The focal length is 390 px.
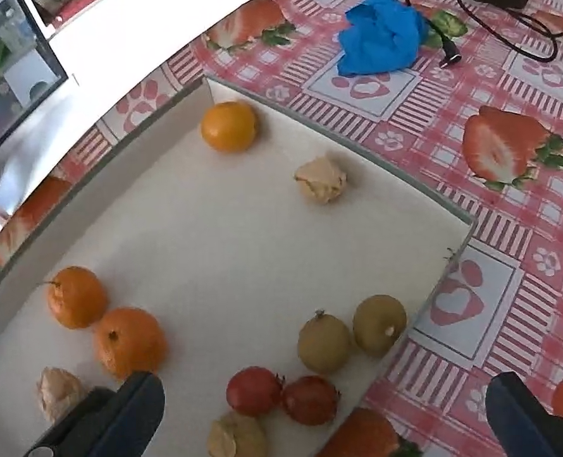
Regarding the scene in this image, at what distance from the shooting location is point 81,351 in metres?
0.204

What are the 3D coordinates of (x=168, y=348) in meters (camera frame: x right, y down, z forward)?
(-0.062, 0.064, 0.199)

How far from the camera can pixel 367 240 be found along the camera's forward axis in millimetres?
214

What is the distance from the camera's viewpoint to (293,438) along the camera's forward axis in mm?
165

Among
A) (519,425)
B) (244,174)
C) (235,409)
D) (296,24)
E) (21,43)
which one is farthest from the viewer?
(21,43)

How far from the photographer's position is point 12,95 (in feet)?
3.795

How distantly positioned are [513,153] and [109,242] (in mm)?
281

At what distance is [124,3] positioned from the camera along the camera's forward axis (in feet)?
4.227

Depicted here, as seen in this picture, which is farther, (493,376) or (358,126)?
(358,126)

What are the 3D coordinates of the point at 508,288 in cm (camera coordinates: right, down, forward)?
(12.6, 3.2, 18.8)

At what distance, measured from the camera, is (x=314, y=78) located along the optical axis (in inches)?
11.67

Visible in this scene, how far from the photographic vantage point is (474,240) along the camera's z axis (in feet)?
0.679

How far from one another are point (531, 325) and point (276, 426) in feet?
0.479

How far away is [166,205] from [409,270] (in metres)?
0.156

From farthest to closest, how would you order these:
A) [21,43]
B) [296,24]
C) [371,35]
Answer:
[21,43] > [296,24] > [371,35]

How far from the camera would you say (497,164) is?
0.231 metres

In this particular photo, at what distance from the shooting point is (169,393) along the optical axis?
18.6 cm

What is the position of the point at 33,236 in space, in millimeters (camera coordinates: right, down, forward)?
(-161, 1, 215)

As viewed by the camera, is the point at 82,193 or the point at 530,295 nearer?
the point at 530,295

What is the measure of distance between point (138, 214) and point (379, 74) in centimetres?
21.0

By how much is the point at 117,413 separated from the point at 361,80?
11.07 inches

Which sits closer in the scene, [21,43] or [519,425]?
[519,425]

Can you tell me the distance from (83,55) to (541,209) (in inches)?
62.68
